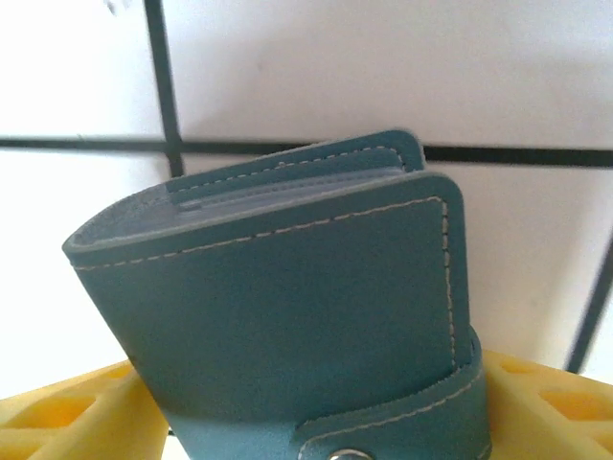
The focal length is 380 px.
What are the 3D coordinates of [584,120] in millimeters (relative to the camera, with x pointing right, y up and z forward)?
(54, 22, 73)

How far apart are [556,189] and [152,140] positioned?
9.0 centimetres

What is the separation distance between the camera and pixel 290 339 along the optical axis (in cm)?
7.5

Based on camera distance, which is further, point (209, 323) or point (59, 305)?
point (59, 305)

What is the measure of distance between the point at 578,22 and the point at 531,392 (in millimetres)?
66

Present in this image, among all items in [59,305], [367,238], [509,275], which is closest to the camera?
[367,238]

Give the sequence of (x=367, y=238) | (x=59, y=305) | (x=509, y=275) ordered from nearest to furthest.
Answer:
(x=367, y=238) < (x=509, y=275) < (x=59, y=305)

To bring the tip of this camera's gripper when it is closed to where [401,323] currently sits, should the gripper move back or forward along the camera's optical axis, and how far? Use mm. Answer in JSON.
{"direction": "back", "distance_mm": 19}

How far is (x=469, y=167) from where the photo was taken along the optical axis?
8.0 centimetres

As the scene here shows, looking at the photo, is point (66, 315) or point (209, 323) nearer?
point (209, 323)

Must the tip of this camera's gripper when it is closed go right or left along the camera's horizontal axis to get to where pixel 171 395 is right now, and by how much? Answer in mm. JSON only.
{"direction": "left", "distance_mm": 31}

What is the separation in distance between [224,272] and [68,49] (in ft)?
0.207

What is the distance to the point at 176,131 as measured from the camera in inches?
3.42

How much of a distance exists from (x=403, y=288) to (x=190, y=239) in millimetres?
40

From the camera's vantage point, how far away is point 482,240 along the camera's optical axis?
0.281 feet

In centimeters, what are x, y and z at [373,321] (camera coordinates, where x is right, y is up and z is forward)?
(1.3, -1.7, 7.4)

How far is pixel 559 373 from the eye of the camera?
0.241 feet

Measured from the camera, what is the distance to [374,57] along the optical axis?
74 millimetres

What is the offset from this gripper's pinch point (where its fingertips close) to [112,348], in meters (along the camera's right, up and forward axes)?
(-0.064, -0.002, 0.027)

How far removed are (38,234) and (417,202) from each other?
10.4 centimetres

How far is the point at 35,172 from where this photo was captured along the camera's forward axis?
98 mm

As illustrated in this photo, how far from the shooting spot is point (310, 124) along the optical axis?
3.20 inches

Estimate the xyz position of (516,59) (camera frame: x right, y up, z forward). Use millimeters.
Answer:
(39, 33, 70)

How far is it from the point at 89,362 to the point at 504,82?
5.57 inches

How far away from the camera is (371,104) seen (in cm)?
7.8

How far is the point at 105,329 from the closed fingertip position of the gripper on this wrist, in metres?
0.069
